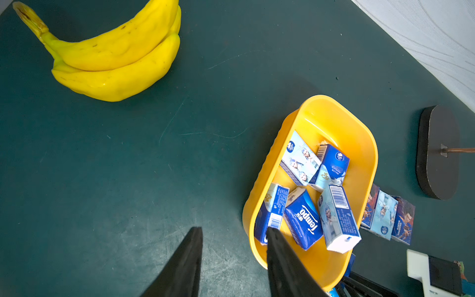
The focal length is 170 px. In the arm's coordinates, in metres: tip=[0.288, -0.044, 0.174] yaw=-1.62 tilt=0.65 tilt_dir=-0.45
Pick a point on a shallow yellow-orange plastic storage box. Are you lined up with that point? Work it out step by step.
Shallow yellow-orange plastic storage box: pixel (322, 121)
Going straight down, the gripper lands at: (204, 194)
Gap right in the image ≈ 0.206 m
Gap up in the image ≈ 0.113 m
Image right, in the arm's axes = (cos(yaw), sin(yaw)) = (cos(-1.62), sin(-1.62)) = (-0.049, -0.999)
Image up, in the arm's axes = (-sin(yaw), cos(yaw)) = (0.999, -0.049)
Move = gap right × image right + gap up × image up = 0.206 × (-0.049, -0.999) + 0.113 × (0.999, -0.049) = (0.103, -0.211) m
Target = tip + move = (0.288, -0.044) + (0.103, -0.211) = (0.391, -0.255) m
Length of the move = √(0.103² + (-0.211)²) = 0.235 m
Lined up (within 0.02 m)? 0.235 ≥ 0.02, so no
